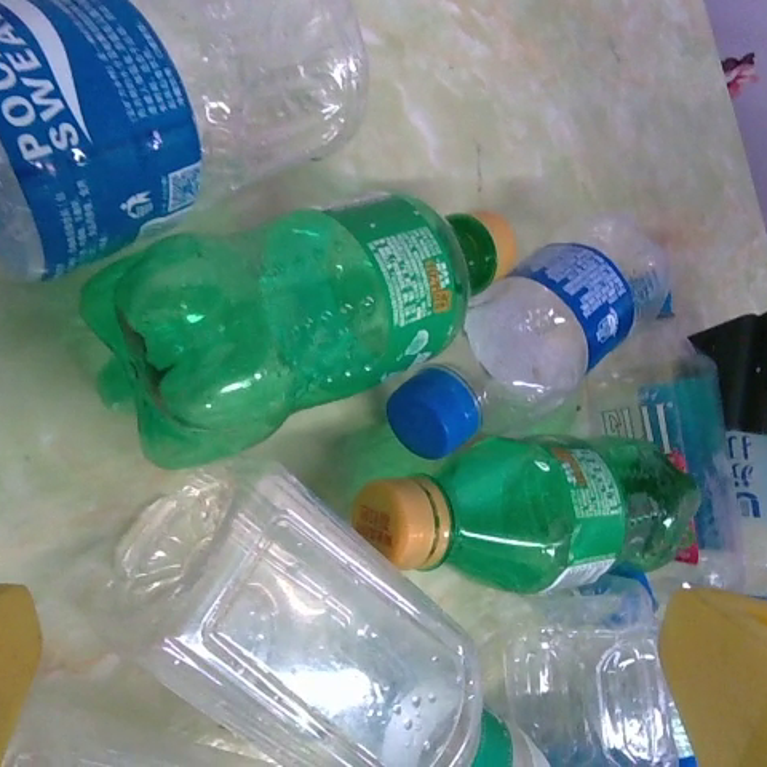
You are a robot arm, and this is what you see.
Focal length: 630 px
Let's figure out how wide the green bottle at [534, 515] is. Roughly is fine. 5 centimeters
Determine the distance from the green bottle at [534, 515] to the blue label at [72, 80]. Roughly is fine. 18 centimeters
